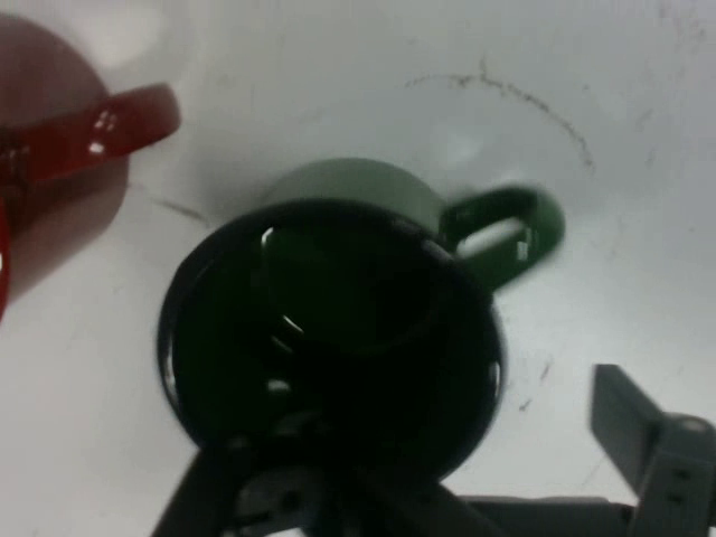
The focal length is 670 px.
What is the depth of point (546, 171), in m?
0.230
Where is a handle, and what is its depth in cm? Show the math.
Position in the image: (60, 145)
Endpoints: (20, 158), (177, 106)
Size in the image = √((177 − 20)² + (158 − 106)²) = 165 px
Actual size ≈ 4.5 cm
Distance = focal length × actual size / size in the image = 670 × 4.5 / 165 = 18.3 cm
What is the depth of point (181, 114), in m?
0.235
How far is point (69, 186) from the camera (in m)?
0.196
